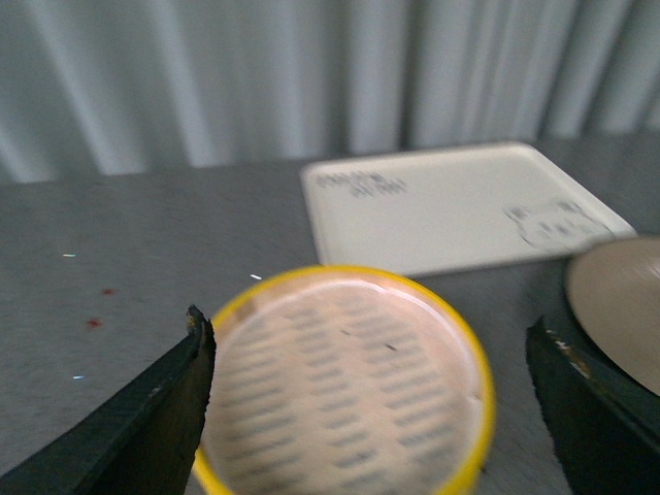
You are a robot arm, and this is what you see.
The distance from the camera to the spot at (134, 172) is 68.1 centimetres.
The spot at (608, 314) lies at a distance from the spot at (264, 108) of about 53.2 centimetres.
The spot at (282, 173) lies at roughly 74.0 centimetres from the camera.
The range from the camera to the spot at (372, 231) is 53.9 centimetres.
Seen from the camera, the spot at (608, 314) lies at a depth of 38.5 centimetres.
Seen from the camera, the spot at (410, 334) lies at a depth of 37.8 centimetres.
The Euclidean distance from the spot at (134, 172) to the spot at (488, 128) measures 59.6 centimetres.
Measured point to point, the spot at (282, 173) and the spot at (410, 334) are 45.2 centimetres apart.
